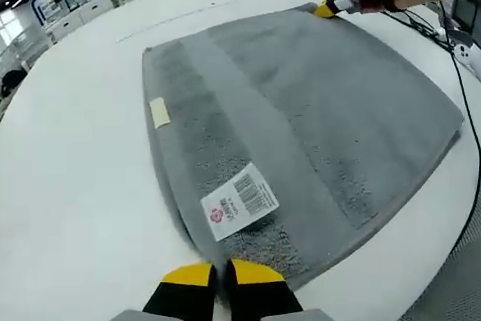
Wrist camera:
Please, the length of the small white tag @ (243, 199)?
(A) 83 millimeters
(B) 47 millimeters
(B)
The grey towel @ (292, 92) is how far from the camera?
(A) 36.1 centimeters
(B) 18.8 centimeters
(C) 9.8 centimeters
(B)
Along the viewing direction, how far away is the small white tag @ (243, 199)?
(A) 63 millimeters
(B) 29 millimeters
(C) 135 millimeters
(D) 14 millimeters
(C)
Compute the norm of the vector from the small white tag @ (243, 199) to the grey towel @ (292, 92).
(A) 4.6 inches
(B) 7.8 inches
(A)
